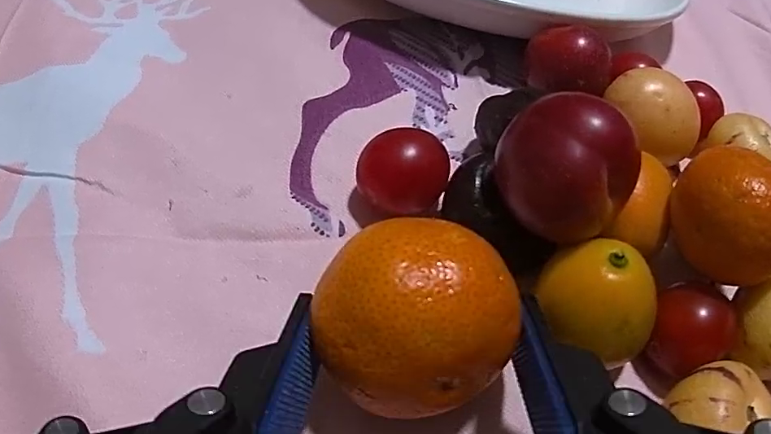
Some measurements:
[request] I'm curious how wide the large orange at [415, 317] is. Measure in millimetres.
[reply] Something like 43 millimetres.
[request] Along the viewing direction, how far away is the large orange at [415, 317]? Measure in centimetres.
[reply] Depth: 9.1 centimetres.
